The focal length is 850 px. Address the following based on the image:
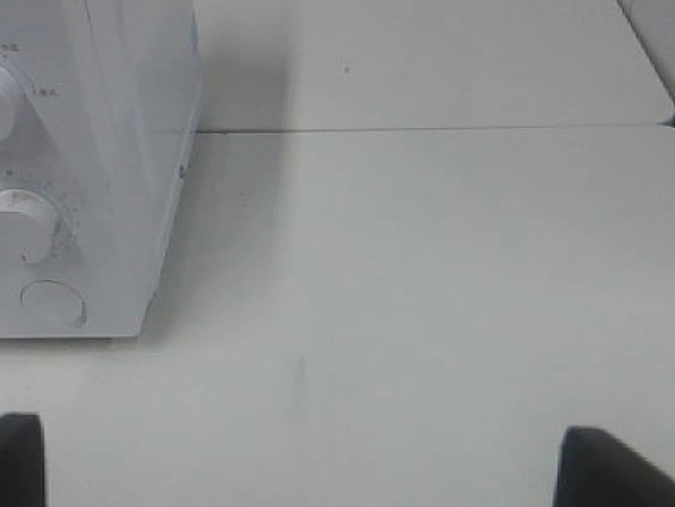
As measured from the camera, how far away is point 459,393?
1.593 feet

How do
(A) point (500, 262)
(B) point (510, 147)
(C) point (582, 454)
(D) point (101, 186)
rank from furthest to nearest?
(B) point (510, 147) → (A) point (500, 262) → (D) point (101, 186) → (C) point (582, 454)

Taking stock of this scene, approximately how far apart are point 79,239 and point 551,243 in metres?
0.311

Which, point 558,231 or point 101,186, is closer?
point 101,186

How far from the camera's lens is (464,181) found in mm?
637

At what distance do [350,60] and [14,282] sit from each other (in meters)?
0.408

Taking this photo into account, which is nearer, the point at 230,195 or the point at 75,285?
the point at 75,285

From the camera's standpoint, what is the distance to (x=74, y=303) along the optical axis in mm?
485

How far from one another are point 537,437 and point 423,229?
0.184 metres

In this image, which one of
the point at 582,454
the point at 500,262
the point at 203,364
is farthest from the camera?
the point at 500,262

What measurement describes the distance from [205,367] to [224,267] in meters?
0.090

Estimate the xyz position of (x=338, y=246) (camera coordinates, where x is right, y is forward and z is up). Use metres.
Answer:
(0.001, 0.585, 0.005)

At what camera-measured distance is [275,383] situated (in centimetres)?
49.4

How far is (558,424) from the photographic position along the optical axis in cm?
46.8

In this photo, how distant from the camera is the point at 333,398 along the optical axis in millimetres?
484

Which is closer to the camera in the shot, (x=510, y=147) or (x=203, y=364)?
(x=203, y=364)

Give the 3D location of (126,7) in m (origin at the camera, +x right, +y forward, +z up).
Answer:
(-0.118, 0.477, 0.138)

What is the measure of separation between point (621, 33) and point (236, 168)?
0.392 metres

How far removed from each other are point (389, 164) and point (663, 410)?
275 mm

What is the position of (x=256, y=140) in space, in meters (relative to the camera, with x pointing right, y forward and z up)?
(-0.065, 0.684, 0.091)

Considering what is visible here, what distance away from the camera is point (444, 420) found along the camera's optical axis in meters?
0.471

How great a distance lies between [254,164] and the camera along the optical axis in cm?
66.1

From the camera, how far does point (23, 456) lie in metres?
0.104
